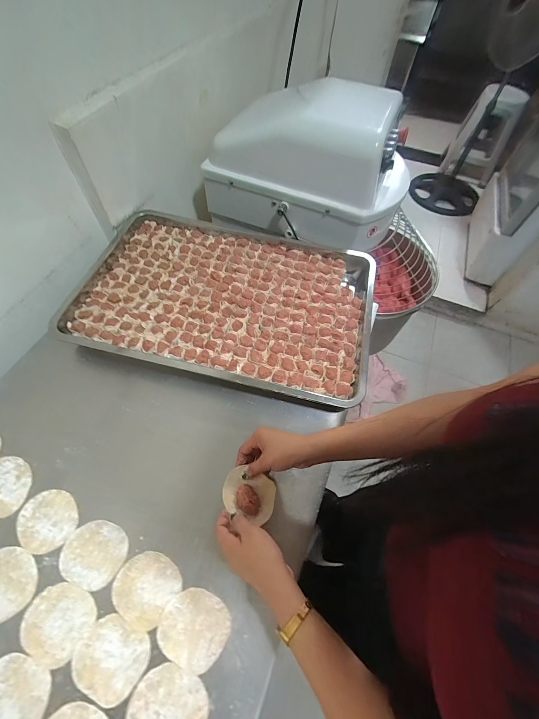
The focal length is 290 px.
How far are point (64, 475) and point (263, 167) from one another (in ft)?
2.678

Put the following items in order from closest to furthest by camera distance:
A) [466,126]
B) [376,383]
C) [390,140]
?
1. [390,140]
2. [376,383]
3. [466,126]

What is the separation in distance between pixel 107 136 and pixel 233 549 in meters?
0.918

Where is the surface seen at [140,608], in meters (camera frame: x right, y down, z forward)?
(-0.167, 0.323, 0.381)

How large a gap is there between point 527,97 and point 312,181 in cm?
170.1

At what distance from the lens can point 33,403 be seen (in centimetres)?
51.5

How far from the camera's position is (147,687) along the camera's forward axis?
34.6 cm

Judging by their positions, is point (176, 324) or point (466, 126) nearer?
point (176, 324)

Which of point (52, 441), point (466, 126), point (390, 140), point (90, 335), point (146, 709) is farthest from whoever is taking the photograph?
point (466, 126)

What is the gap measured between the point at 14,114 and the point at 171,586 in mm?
761

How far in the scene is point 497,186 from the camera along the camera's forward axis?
64.27 inches

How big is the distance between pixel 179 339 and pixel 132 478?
247 millimetres

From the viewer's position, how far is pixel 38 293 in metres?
0.572

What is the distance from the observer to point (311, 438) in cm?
40.3

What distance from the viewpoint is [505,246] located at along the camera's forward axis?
1.377 m

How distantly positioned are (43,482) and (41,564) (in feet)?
0.361

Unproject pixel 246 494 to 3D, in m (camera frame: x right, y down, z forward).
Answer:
(-0.033, 0.192, 0.419)

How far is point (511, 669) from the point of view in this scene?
5.20 inches

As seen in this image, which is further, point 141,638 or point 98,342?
point 98,342

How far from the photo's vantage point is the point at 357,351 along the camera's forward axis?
1.828ft

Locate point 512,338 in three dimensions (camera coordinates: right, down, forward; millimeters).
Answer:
(1247, -108, 1504)

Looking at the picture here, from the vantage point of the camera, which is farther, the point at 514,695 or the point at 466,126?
the point at 466,126

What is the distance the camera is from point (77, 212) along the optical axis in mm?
606
